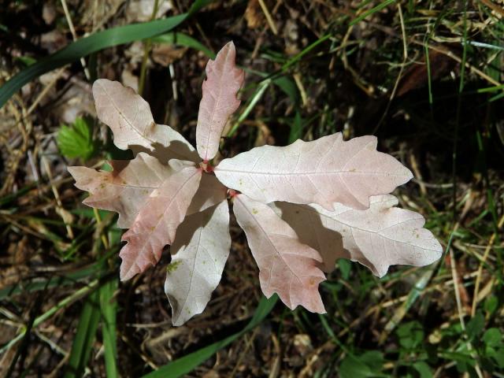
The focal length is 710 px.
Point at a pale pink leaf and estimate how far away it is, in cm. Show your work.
Pixel: (315, 172)
Opposite edges: (216, 174), (408, 171)
Apparent size = sqrt((408 - 216)^2 + (174 - 171)^2) = 192 px
Actual size ≈ 6.5 cm
Distance = focal length * actual size / apparent size = 710 * 6.5 / 192 = 24.0 cm
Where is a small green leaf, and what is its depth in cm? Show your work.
Pixel: (76, 139)
Opposite edges: (72, 124), (83, 159)
Apparent size = sqrt((83 - 72)^2 + (159 - 124)^2) = 37 px
Actual size ≈ 1.7 cm
Distance = focal length * actual size / apparent size = 710 * 1.7 / 37 = 32.6 cm
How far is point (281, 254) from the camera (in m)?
0.249
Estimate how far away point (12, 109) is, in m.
0.348
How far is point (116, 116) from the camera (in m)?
0.255
